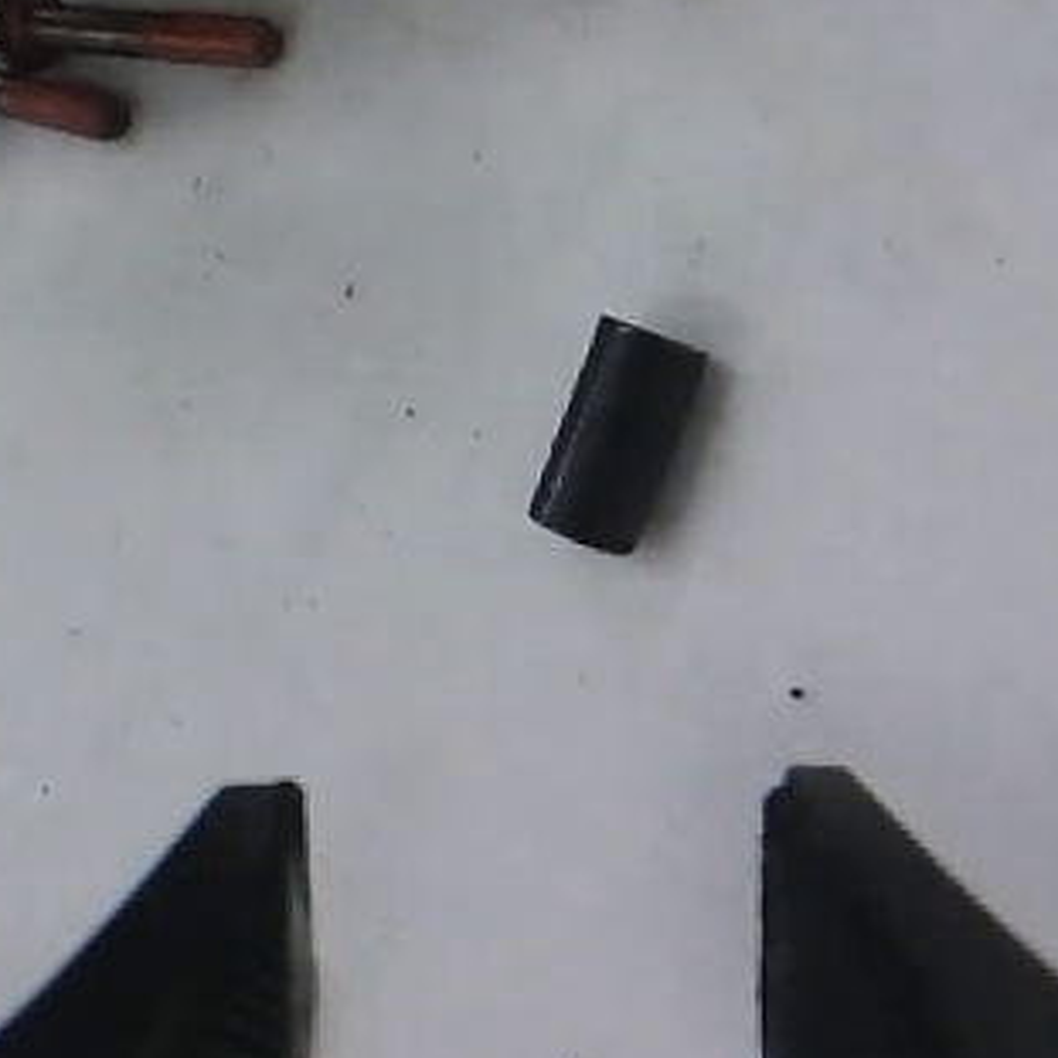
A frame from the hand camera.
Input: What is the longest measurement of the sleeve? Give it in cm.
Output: 3.4 cm.
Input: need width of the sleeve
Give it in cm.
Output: 1.9 cm.
